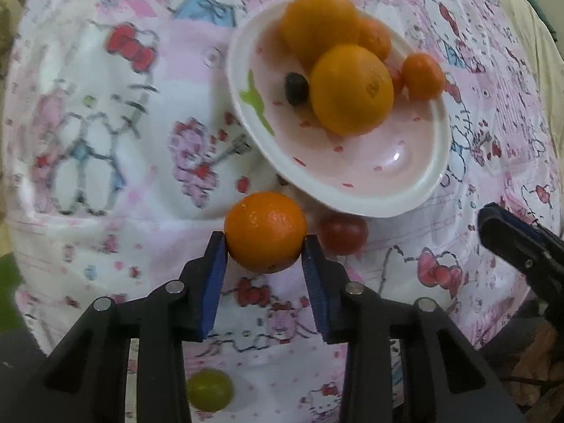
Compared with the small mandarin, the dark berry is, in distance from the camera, farther.
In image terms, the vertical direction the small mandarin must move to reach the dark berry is up.
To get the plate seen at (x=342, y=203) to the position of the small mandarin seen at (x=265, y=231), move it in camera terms 46 millimeters left, 8 millimeters down and 34 millimeters back.
